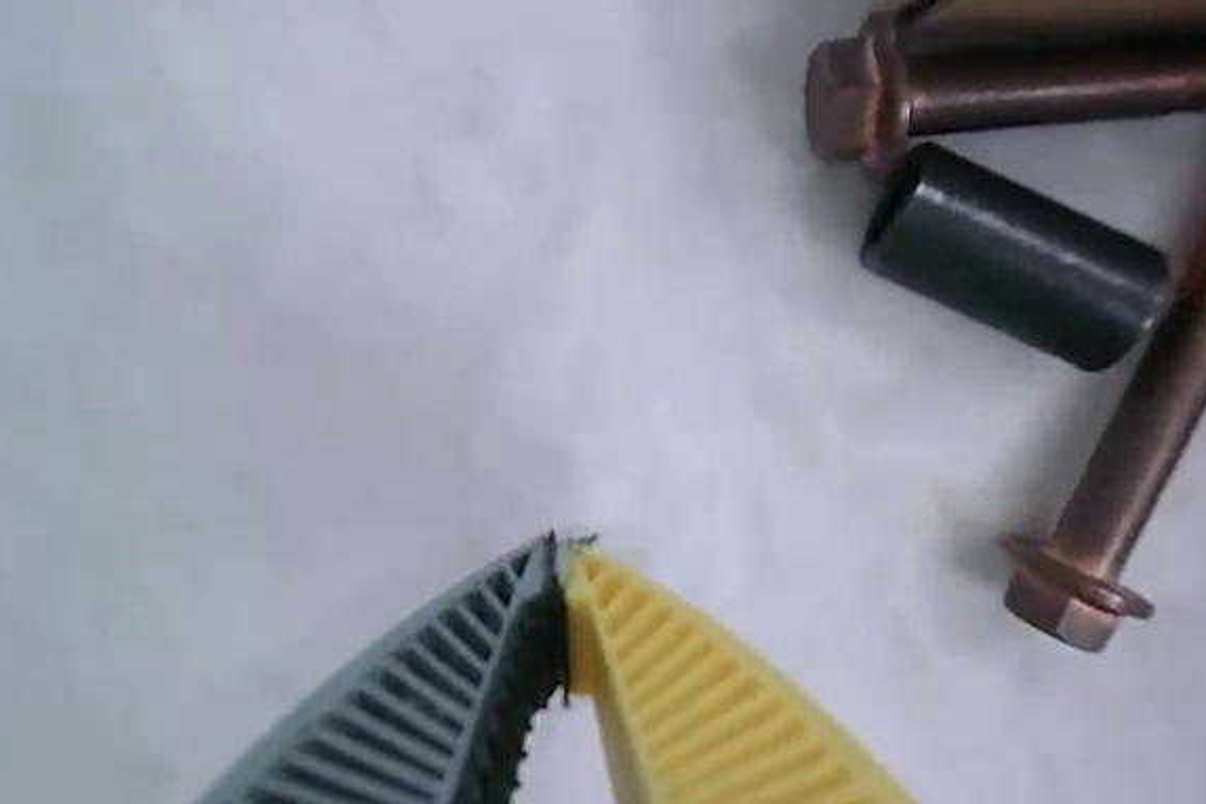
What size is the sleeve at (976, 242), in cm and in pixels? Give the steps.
Actual size ≈ 3.8 cm
Endpoints: (879, 197), (1154, 325)
Apparent size = sqrt((1154 - 879)^2 + (325 - 197)^2) = 303 px
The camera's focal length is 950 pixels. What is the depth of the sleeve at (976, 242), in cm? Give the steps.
Depth = focal length * actual size / apparent size = 950 * 3.8 / 303 = 11.9 cm
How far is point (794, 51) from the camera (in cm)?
13.4
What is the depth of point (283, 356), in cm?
14.5
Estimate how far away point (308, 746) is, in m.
0.092
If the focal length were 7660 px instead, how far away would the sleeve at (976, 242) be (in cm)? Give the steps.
Depth = focal length * actual size / apparent size = 7660 * 3.8 / 303 = 96.1 cm
